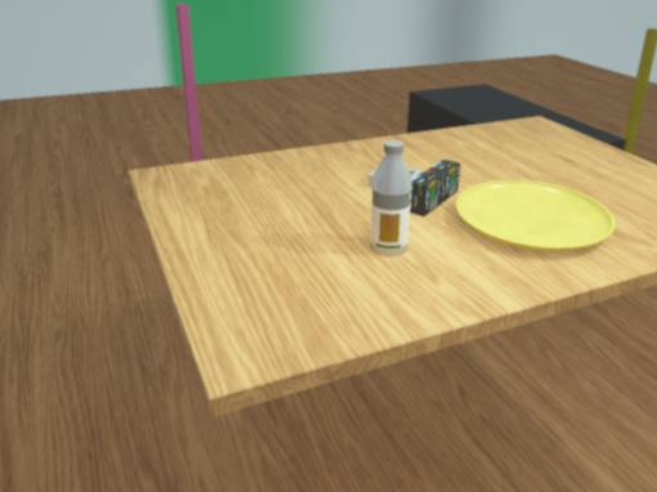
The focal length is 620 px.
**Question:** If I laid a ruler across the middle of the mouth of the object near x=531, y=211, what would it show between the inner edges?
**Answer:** 26.5 centimetres

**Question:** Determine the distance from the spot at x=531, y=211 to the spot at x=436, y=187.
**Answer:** 18.3 centimetres

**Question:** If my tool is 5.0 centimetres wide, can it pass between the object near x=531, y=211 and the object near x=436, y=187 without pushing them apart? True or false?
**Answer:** false

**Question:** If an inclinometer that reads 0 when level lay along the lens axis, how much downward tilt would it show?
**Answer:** 29°

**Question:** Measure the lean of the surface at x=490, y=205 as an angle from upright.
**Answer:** 89°

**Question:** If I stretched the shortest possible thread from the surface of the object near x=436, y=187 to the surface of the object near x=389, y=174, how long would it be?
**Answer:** 10.4 centimetres

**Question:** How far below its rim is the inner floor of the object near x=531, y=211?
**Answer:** 1.9 centimetres

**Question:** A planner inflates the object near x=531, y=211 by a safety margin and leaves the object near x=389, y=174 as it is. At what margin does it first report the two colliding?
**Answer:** 11.4 centimetres

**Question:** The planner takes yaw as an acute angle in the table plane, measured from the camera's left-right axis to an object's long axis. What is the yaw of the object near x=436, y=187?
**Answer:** 54°

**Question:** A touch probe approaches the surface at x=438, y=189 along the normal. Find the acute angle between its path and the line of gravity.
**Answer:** 90°

